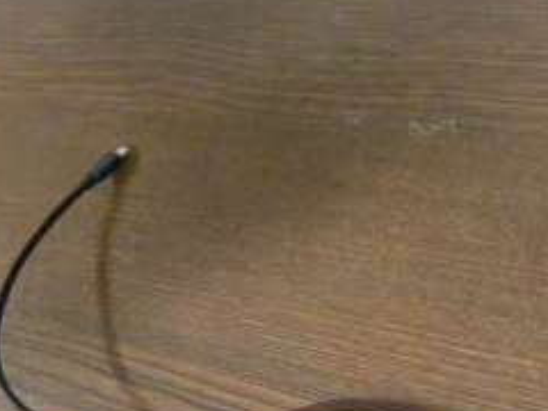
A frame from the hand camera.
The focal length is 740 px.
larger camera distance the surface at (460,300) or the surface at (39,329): The surface at (39,329)
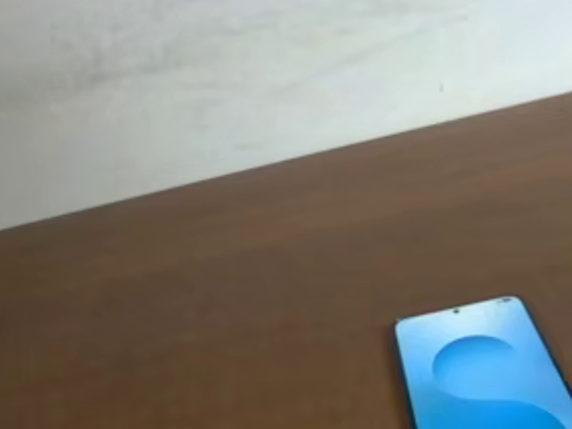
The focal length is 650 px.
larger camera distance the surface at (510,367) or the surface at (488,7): The surface at (488,7)
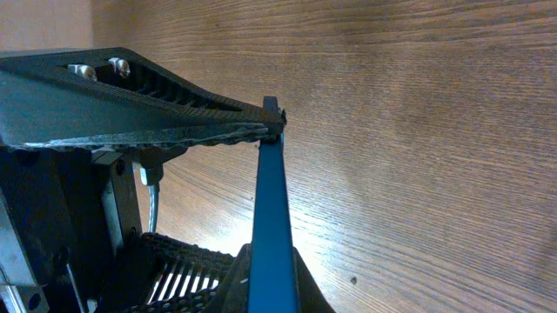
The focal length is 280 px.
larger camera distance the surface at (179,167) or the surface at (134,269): The surface at (179,167)
